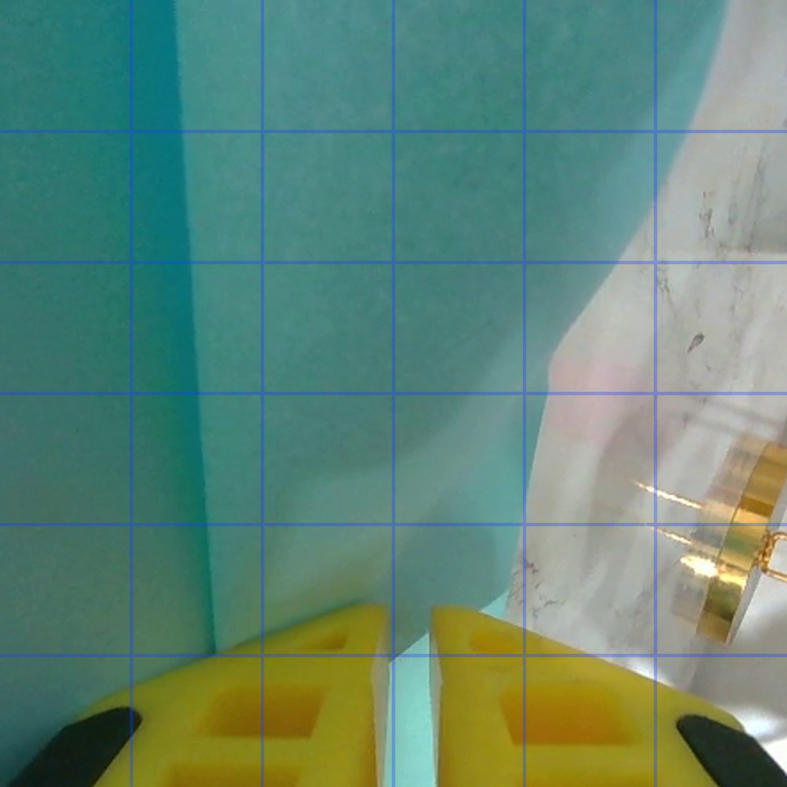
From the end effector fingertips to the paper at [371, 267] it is 5.1 cm.
